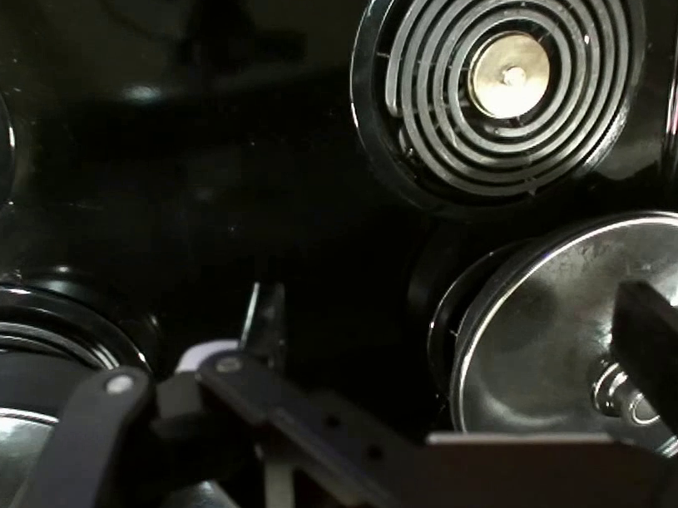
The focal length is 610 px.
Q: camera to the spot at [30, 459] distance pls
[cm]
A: I'd say 39.0 cm.
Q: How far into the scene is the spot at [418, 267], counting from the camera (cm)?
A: 51.7 cm from the camera.
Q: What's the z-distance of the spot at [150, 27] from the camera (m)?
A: Approximately 0.399 m.
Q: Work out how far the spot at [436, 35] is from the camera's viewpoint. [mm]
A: The camera is 427 mm from the spot at [436, 35].
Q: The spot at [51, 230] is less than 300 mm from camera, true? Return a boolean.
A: False
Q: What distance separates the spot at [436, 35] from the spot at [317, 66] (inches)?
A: I get 3.4 in.
